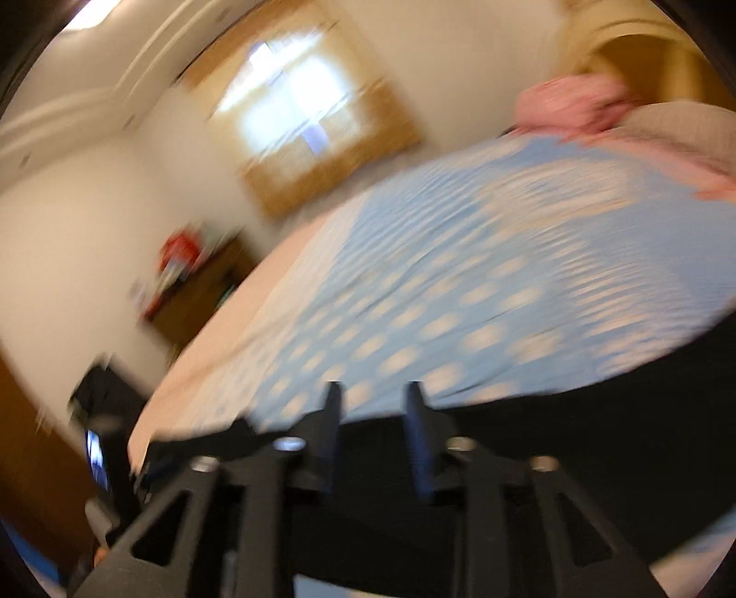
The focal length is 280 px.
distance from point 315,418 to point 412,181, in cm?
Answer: 120 centimetres
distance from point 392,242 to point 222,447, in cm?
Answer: 52 centimetres
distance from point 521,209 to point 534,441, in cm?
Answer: 42 centimetres
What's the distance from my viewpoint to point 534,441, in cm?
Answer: 16 centimetres
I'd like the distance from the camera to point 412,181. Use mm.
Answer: 1103 millimetres
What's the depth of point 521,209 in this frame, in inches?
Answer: 17 inches
